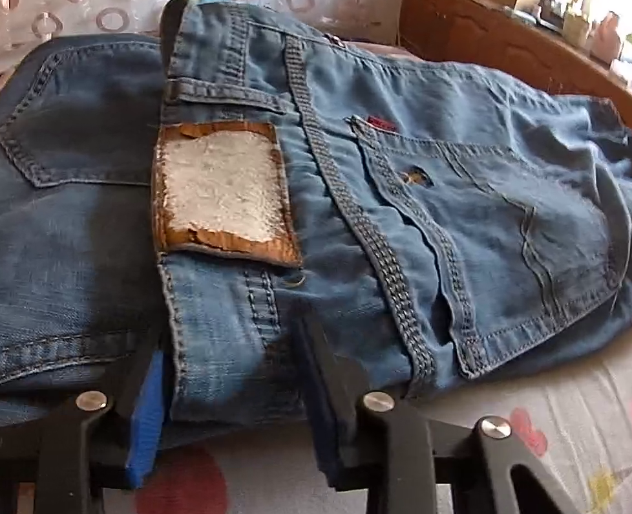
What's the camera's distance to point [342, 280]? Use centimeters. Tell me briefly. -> Point [342, 280] sits about 13.0 centimetres away.
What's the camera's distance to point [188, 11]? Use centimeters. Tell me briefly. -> Point [188, 11] sits about 16.0 centimetres away.
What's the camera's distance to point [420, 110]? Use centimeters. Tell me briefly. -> Point [420, 110] sits about 24.4 centimetres away.
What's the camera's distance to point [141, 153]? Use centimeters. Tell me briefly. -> Point [141, 153] sits about 17.2 centimetres away.
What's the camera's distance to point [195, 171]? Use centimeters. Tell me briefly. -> Point [195, 171] sits about 13.3 centimetres away.
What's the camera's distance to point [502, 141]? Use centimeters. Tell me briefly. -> Point [502, 141] sits about 26.2 centimetres away.
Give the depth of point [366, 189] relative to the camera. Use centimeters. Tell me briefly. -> Looks like 17.0 centimetres.
